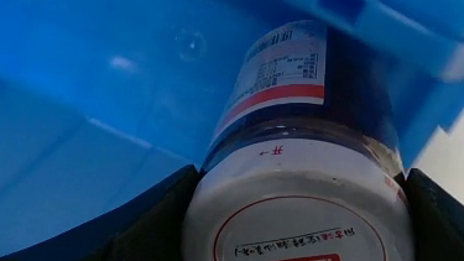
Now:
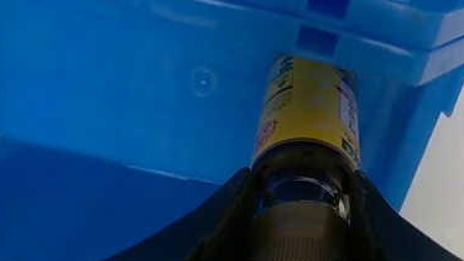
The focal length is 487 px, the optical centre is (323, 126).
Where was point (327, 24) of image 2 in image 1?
moved
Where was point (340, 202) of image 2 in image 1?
moved
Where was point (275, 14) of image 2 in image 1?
moved
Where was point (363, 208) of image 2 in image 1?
on the gripper
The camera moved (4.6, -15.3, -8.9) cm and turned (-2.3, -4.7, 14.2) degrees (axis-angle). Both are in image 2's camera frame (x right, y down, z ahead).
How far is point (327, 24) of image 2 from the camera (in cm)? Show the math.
Match in image 1: it moved, so can't triangulate
Depth ≈ 13.3 cm
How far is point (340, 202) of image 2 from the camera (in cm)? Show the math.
Match in image 1: it moved, so can't triangulate
Depth ≈ 13.3 cm
